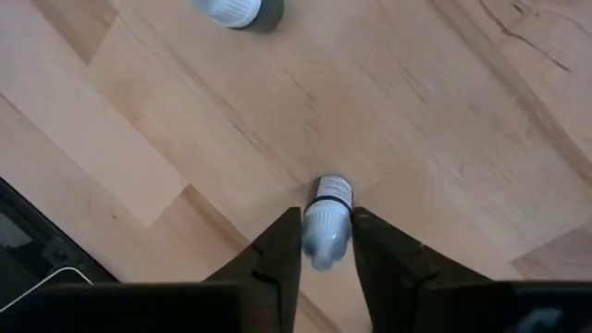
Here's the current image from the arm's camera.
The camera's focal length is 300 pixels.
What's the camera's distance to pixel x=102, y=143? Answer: 0.151 meters.
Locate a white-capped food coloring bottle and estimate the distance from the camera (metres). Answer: x=326, y=222, 0.097 meters
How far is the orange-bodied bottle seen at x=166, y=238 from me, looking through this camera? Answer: Not in the image.
